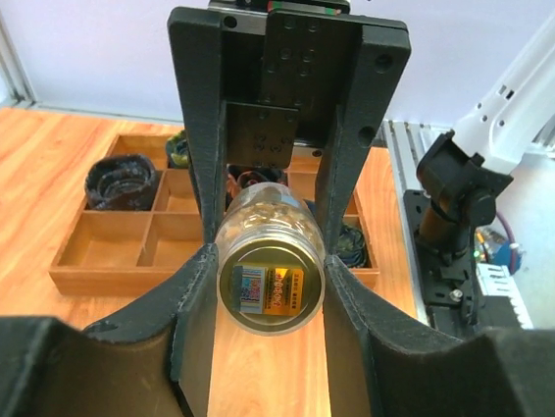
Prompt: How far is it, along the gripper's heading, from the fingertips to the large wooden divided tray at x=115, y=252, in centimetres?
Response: Roughly 17.5 centimetres.

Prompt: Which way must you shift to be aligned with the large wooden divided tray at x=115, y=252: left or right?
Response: left

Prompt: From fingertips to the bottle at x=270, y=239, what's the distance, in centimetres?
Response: 1.8 centimetres in a straight line.

